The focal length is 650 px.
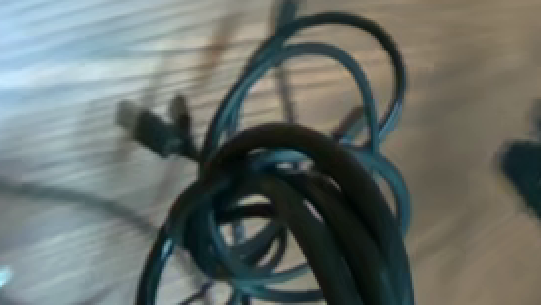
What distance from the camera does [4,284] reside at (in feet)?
1.095

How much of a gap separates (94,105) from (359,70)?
0.536 feet

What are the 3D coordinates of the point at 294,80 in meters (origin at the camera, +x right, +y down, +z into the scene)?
(0.016, -0.044, 0.397)

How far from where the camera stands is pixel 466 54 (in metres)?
0.461

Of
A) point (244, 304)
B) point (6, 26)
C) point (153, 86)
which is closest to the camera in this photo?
point (6, 26)

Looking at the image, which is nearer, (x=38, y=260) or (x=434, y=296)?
(x=38, y=260)

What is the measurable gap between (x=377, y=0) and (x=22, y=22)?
0.210 meters

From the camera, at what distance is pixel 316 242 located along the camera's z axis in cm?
9.0

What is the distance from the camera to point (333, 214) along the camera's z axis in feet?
0.304

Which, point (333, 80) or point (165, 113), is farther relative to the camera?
point (333, 80)

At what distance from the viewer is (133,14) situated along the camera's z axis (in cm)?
35.5

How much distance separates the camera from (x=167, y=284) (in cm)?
36.7

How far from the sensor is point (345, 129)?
0.414 metres

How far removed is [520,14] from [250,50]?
0.236 m

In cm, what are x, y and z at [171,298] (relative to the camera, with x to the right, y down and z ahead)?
(-5.1, 7.9, 36.9)

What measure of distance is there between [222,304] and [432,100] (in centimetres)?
19.8

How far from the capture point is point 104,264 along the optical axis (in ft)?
1.158

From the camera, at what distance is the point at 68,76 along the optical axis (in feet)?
1.124

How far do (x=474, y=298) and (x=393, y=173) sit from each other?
0.127 m

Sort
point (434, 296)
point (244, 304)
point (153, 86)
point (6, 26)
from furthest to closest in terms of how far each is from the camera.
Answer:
point (434, 296), point (244, 304), point (153, 86), point (6, 26)

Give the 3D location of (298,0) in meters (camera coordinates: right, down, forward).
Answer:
(0.018, -0.092, 0.396)

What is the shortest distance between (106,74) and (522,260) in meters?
0.344
